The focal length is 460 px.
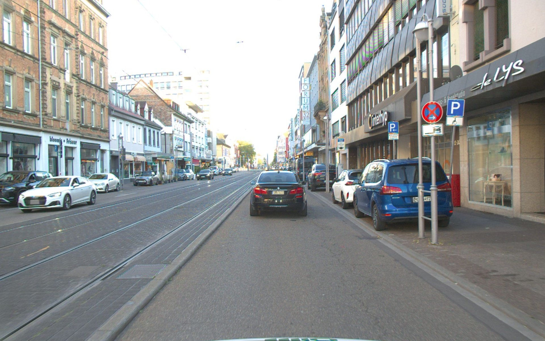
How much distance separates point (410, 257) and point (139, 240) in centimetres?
554

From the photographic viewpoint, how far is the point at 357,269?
285 inches

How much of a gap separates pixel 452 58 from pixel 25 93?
26804mm

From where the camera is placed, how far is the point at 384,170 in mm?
11328

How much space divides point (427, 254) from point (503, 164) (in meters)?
7.84

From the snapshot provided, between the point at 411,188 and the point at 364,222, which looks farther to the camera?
the point at 364,222

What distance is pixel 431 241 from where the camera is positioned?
372 inches

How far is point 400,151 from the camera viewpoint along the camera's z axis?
81.6 feet

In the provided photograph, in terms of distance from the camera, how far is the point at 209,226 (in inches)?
459

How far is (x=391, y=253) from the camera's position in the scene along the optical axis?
8651 millimetres

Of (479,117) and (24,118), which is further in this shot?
(24,118)

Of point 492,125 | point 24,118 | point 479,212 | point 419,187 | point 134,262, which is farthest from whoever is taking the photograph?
point 24,118

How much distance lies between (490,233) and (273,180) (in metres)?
6.33

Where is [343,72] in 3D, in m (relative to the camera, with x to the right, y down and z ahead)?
(6.24, -8.47, 42.69)

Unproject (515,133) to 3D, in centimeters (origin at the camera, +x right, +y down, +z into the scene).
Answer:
(661, -91, 1269)

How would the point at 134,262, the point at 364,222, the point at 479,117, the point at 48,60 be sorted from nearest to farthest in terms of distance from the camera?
the point at 134,262
the point at 364,222
the point at 479,117
the point at 48,60

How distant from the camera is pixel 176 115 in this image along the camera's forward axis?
259 ft

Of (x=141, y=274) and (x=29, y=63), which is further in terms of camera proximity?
(x=29, y=63)

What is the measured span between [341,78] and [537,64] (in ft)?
116

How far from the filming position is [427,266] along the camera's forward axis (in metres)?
7.41

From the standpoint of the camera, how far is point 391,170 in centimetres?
1118

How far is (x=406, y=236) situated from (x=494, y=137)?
22.4 feet

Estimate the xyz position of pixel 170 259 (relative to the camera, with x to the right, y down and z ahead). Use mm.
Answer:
(-1750, 1436, 7511)
